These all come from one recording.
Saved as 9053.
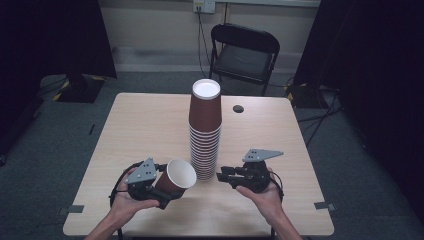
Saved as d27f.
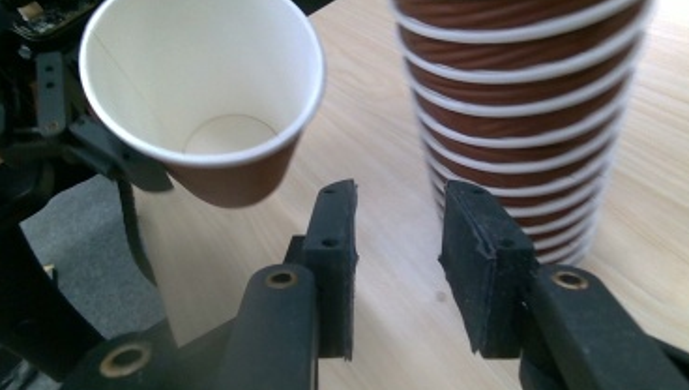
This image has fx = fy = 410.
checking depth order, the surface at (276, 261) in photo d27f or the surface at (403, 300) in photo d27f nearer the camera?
The surface at (403, 300) in photo d27f.
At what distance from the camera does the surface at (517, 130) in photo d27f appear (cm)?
Around 13.8 centimetres.
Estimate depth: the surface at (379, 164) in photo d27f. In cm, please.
Around 32.0 centimetres.
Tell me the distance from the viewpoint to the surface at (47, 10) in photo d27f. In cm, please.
Around 18.8 centimetres.
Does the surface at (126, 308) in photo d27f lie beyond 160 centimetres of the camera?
Nope.
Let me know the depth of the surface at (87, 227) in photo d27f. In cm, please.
Around 152.9 centimetres.
